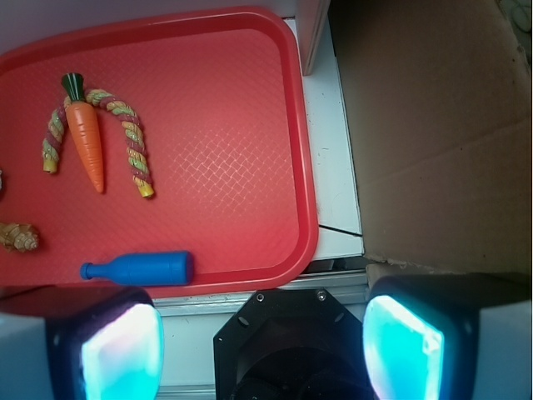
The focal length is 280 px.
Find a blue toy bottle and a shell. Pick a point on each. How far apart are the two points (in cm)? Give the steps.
Blue toy bottle: pixel (137, 268), depth ≈ 25.4 cm
Shell: pixel (18, 237), depth ≈ 26.2 cm
Gap in the image plane ≈ 13.4 cm
Depth gap = 26.2 - 25.4 = 0.8 cm
Distance = sqrt(gap in the image plane^2 + depth gap^2) = sqrt(13.4^2 + 0.8^2) = 13.4 cm
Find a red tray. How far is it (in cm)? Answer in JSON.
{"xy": [306, 167], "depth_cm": 27.7}
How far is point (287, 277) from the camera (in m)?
0.267
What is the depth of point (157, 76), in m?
0.298
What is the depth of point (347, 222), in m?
0.283
